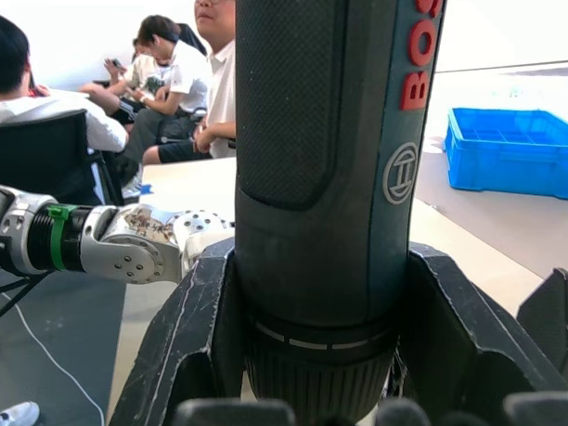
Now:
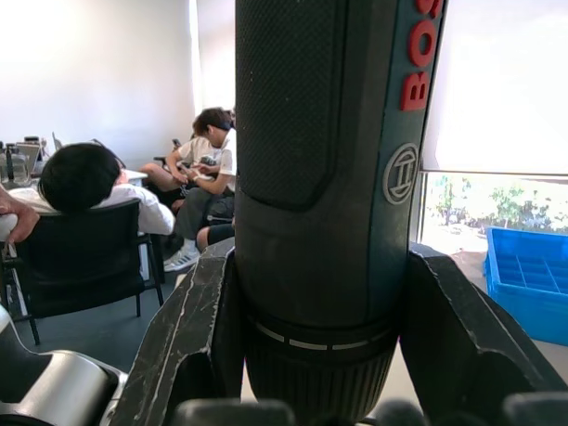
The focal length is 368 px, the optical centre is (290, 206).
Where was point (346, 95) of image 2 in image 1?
on the gripper
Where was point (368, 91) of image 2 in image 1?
on the gripper
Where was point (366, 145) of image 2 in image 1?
on the gripper
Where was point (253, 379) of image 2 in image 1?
on the gripper
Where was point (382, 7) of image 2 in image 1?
on the gripper
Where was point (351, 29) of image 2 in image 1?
on the gripper
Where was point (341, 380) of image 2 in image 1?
on the gripper
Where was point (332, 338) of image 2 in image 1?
on the gripper
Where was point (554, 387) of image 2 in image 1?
on the gripper
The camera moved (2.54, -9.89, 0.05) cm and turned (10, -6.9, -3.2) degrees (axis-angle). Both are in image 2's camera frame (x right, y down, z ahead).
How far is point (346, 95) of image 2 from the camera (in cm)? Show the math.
Match in image 1: it moves with the camera, so can't triangulate
Depth by eye: about 5.6 cm
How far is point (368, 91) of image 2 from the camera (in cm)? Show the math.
Match in image 1: it moves with the camera, so can't triangulate
Depth by eye: about 5.7 cm
